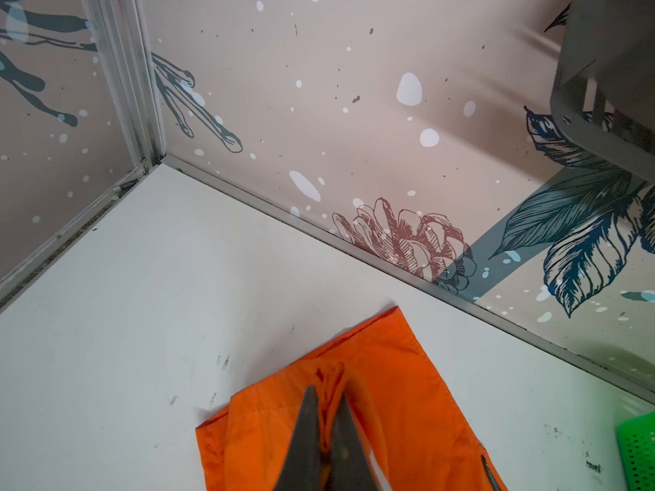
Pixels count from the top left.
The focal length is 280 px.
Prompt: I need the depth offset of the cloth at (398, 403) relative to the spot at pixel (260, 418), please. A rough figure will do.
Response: ~7cm.

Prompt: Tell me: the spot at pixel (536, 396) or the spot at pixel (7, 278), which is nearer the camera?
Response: The spot at pixel (7, 278).

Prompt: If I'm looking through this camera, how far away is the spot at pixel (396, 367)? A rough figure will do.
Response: ~39cm.

